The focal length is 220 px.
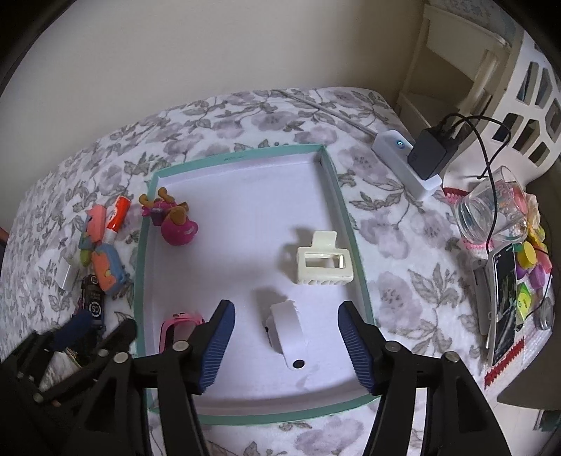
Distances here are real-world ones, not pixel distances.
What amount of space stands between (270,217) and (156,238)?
14.6cm

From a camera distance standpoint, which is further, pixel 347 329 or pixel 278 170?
pixel 278 170

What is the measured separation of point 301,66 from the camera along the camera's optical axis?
339 millimetres

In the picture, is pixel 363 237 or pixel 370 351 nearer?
pixel 370 351

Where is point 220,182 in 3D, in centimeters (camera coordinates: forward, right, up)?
(26.5, -8.3, 8.3)

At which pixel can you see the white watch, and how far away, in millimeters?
(286, 332), 154 millimeters

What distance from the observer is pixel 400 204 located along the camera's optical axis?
0.831ft

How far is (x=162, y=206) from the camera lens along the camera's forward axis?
21.3 centimetres

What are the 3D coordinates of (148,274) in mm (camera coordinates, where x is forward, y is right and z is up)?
(211, -156, -32)

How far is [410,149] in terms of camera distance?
256 mm

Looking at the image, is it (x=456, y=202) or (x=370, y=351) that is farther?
(x=456, y=202)

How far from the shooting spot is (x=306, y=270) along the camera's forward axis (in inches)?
7.41

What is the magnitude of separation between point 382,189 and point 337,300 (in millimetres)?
161

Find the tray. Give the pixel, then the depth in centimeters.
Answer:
[354, 254], 20.5 centimeters

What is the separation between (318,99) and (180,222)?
1.133 feet

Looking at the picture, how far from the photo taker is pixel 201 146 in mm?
296

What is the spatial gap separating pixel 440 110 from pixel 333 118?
377 millimetres

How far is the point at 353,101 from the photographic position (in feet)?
1.141

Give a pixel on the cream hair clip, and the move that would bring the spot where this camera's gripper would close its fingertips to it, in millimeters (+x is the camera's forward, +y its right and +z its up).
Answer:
(324,261), offset (80, 38, 22)

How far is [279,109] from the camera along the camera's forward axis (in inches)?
12.95
